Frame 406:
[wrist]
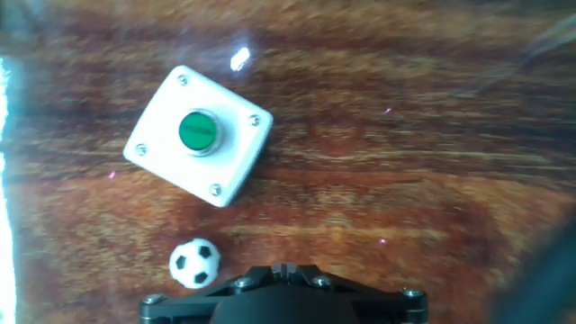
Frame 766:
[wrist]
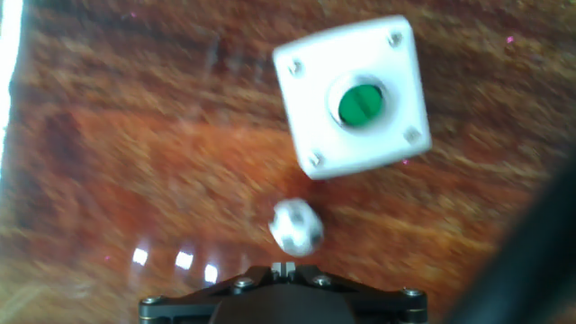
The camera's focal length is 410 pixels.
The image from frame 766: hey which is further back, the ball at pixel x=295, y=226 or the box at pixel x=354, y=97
The ball

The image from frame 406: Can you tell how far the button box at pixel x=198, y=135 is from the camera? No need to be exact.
10 in

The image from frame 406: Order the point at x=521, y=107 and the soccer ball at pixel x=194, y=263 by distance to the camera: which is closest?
The soccer ball at pixel x=194, y=263

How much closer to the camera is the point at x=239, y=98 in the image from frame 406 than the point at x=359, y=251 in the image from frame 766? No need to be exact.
2 in

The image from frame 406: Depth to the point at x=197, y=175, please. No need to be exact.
10 in

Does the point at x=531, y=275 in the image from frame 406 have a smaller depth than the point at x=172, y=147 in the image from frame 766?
No

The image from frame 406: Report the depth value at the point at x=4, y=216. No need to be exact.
12 in

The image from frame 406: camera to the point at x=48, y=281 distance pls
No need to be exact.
12 in

